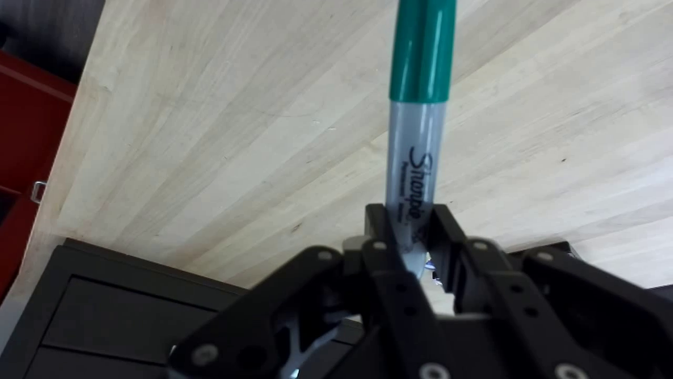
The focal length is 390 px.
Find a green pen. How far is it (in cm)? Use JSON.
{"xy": [426, 16], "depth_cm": 12.6}
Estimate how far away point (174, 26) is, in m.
0.28
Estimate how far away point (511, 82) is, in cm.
30.3
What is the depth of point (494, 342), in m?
0.09
